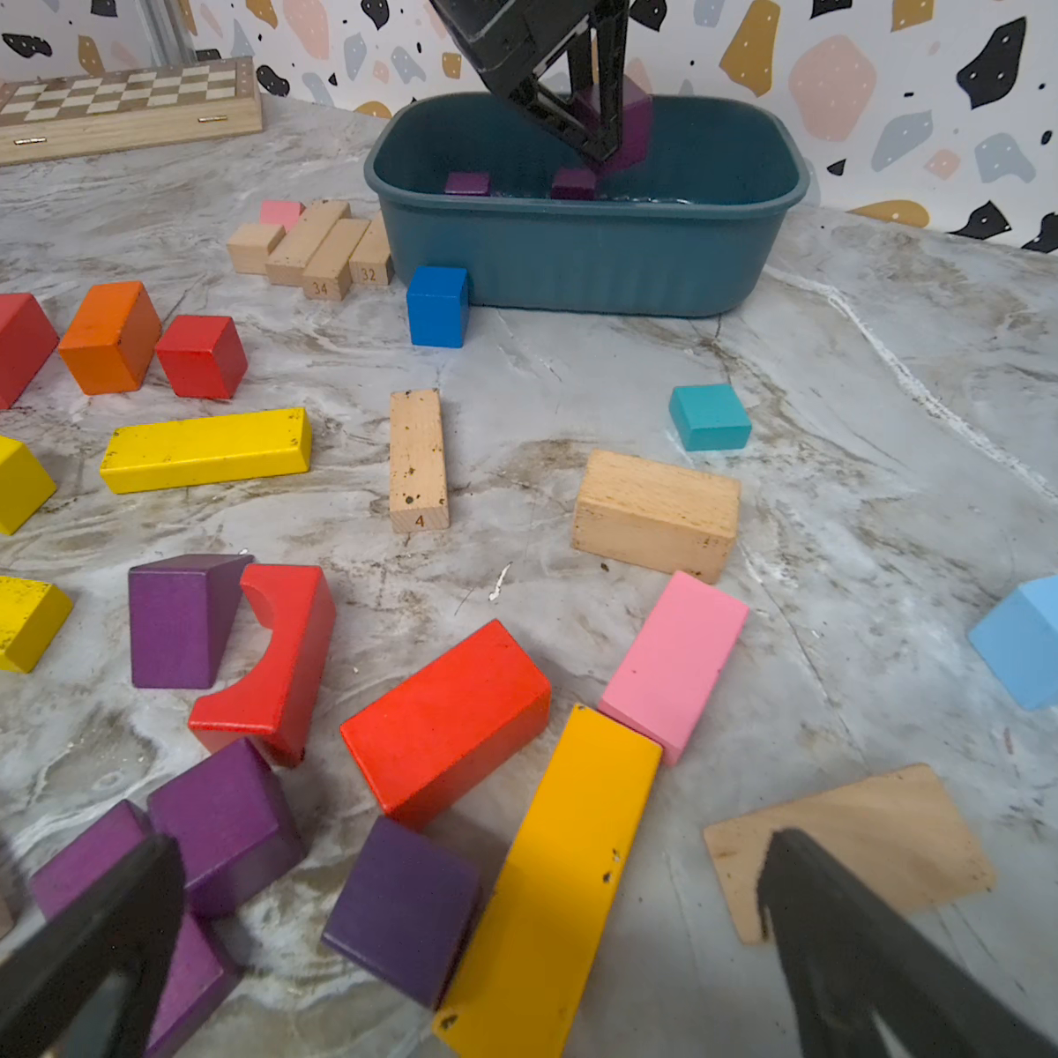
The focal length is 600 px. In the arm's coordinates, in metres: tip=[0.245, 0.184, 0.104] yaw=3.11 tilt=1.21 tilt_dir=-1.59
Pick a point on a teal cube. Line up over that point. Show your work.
Teal cube: pixel (709, 413)
Going straight down, the gripper lands at: (492, 958)
Offset right in the picture ≈ 0.104 m
Offset up in the picture ≈ 0.197 m
Picture right, in the arm's axes = (cos(yaw), sin(yaw)) = (cos(3.11), sin(3.11)) = (-1.000, 0.032)
Picture up, in the arm's axes = (-sin(yaw), cos(yaw)) = (-0.032, -1.000)
Move = offset right × picture right + offset up × picture up = 0.104 × (-1.000, 0.032) + 0.197 × (-0.032, -1.000) = (-0.110, -0.194) m
Target = tip + move = (0.245, 0.184) + (-0.110, -0.194) = (0.135, -0.010) m
Length of the move = √((-0.110)² + (-0.194)²) = 0.223 m
Already lined up (within 0.02 m)? 0.223 ≥ 0.02, so no
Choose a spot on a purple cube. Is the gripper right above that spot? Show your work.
Purple cube: pixel (397, 927)
Going straight down, the gripper lands at: (492, 958)
Offset right in the picture ≈ -0.023 m
Offset up in the picture ≈ 0.003 m
Picture right, in the arm's axes = (cos(yaw), sin(yaw)) = (cos(3.11), sin(3.11)) = (-1.000, 0.032)
Picture up, in the arm's axes = (-sin(yaw), cos(yaw)) = (-0.032, -1.000)
Move = offset right × picture right + offset up × picture up = -0.023 × (-1.000, 0.032) + 0.003 × (-0.032, -1.000) = (0.023, -0.004) m
Target = tip + move = (0.245, 0.184) + (0.023, -0.004) = (0.268, 0.180) m
Length of the move = √(0.023² + (-0.004)²) = 0.023 m
Lined up (within 0.02 m)? 0.023 ≥ 0.02, so no
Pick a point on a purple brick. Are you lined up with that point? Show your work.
Purple brick: pixel (185, 592)
Going straight down, the gripper lands at: (492, 958)
Offset right in the picture ≈ -0.108 m
Offset up in the picture ≈ 0.100 m
Picture right, in the arm's axes = (cos(yaw), sin(yaw)) = (cos(3.11), sin(3.11)) = (-1.000, 0.032)
Picture up, in the arm's axes = (-sin(yaw), cos(yaw)) = (-0.032, -1.000)
Move = offset right × picture right + offset up × picture up = -0.108 × (-1.000, 0.032) + 0.100 × (-0.032, -1.000) = (0.105, -0.103) m
Target = tip + move = (0.245, 0.184) + (0.105, -0.103) = (0.350, 0.081) m
Length of the move = √(0.105² + (-0.103)²) = 0.147 m
Lined up (within 0.02 m)? 0.147 ≥ 0.02, so no
